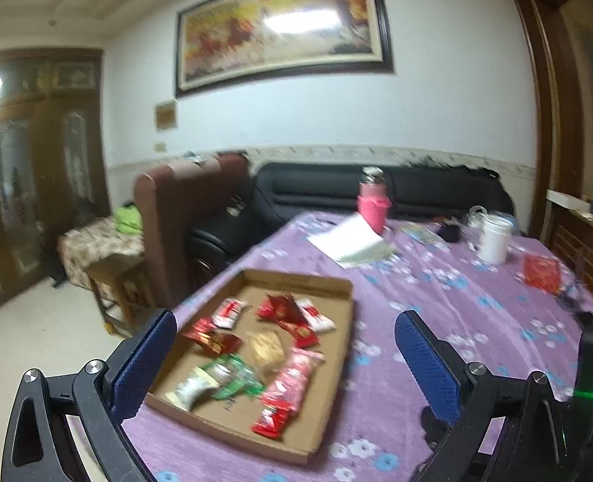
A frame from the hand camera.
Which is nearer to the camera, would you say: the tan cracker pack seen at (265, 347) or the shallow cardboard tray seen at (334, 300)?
tan cracker pack
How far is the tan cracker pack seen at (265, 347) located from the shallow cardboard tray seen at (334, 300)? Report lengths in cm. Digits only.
17.0
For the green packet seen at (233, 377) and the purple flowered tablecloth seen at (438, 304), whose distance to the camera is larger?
purple flowered tablecloth
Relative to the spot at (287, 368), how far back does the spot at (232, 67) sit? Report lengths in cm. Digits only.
152.2
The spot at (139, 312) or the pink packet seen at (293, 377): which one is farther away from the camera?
spot at (139, 312)
